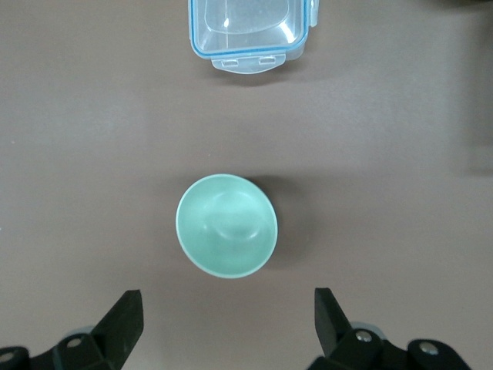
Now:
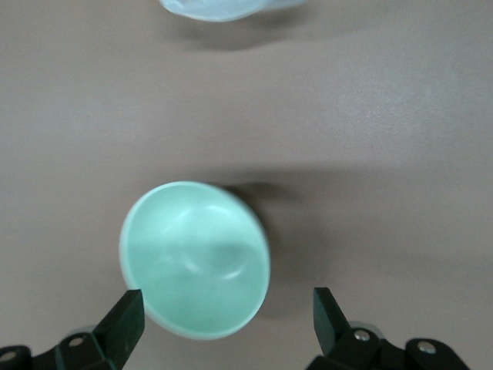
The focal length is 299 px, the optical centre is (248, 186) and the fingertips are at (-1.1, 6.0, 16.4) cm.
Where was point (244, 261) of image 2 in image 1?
[257, 230]
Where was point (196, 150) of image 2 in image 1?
[223, 153]
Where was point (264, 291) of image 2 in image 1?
[272, 250]
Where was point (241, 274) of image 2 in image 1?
[255, 238]
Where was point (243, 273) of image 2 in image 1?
[256, 238]
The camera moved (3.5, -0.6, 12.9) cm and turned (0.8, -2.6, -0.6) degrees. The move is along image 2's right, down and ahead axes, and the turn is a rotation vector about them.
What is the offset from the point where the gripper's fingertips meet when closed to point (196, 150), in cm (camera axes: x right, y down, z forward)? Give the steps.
Match in image 1: (223, 153)
Lens distortion: small
Corrected for the turn = (223, 153) rotated by (-0.8, 2.6, 0.6) degrees = (237, 157)
Parallax in x = 237 - 196 = 41 px
Pixels from centre = 237 - 248 = -11 px
Depth = (focal length × move right - pixels from centre × move ahead) / parallax = (299 × 3.5 - (-11) × 12.9) / 41 = (1046.5 - (-141.9)) / 41 = 1188.4 / 41 = 29.0 cm
Right of the camera = (x - centre x) × depth / focal length = (196 - 248) × 29.0 / 299 = -5.0 cm
Down from the camera = (y - centre y) × depth / focal length = (150 - 186) × 29.0 / 299 = -3.5 cm
From the fingertips = (right, down, depth) - fingertips = (-5.0, -3.5, 29.0) - (-1.1, 6.0, 16.4) = (-3.9, -9.5, 12.6) cm
Between the fingers? no
